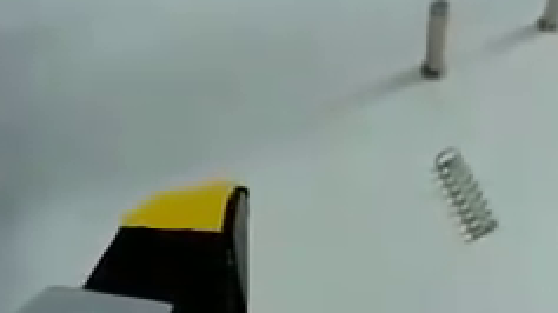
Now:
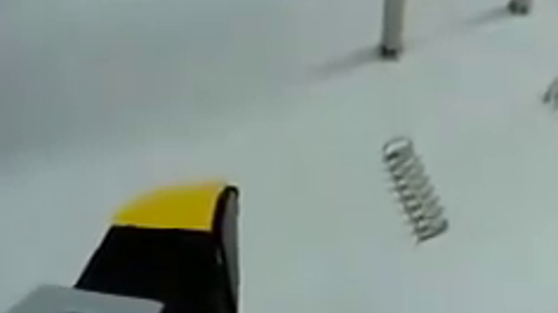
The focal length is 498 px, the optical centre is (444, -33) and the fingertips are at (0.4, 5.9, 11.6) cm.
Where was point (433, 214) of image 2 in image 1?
[483, 216]
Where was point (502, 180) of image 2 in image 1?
[541, 184]
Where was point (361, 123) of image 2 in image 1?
[408, 141]
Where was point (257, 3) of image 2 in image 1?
[300, 34]
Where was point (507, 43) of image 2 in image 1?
[538, 59]
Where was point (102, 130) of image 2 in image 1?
[155, 159]
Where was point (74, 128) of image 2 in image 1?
[127, 158]
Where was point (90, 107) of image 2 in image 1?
[142, 138]
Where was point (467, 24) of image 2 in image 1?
[500, 43]
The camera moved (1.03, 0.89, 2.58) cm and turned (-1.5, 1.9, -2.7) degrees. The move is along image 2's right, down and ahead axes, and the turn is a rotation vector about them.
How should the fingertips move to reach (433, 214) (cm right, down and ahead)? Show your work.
In image 1: (483, 216)
Lens distortion: too large to triangulate
Estimated depth ≈ 22.0 cm
Right of the camera ≈ -0.5 cm
Down from the camera ≈ 12.0 cm
Offset = (right, down, depth) - fingertips = (-0.5, 12.0, 22.0) - (0.4, 5.9, 11.6) = (-0.9, 6.1, 10.4) cm
Between the fingers? no
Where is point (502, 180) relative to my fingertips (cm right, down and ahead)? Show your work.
In image 1: (541, 184)
Lens distortion: too large to triangulate
Estimated depth ≈ 24.1 cm
Right of the camera ≈ 3.0 cm
Down from the camera ≈ 11.1 cm
Offset = (right, down, depth) - fingertips = (3.0, 11.1, 24.1) - (0.4, 5.9, 11.6) = (2.6, 5.2, 12.5) cm
Between the fingers? no
